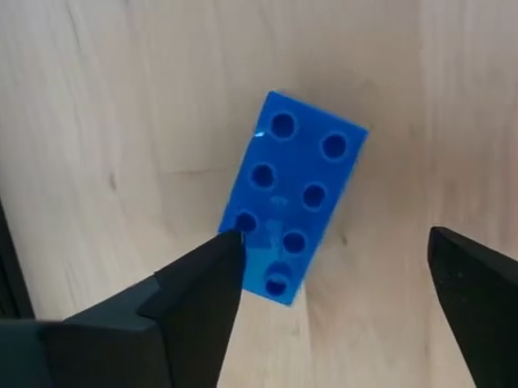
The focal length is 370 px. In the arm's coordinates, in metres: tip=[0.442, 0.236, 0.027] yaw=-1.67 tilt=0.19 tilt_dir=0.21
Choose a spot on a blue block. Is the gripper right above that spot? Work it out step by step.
Blue block: pixel (296, 194)
Where the gripper would land: (337, 230)
Error right in the image ≈ -0.012 m
Error up in the image ≈ 0.017 m
Image right, in the arm's axes = (cos(yaw), sin(yaw)) = (cos(-1.67), sin(-1.67)) = (-0.099, -0.995)
Image up, in the arm's axes = (-sin(yaw), cos(yaw)) = (0.995, -0.099)
Move = error right × image right + error up × image up = -0.012 × (-0.099, -0.995) + 0.017 × (0.995, -0.099) = (0.018, 0.010) m
Goal = tip + move = (0.442, 0.236) + (0.018, 0.010) = (0.460, 0.246) m
Length of the move = √(0.018² + 0.010²) = 0.021 m
Lined up (within 0.02 m)? 0.021 ≥ 0.02, so no
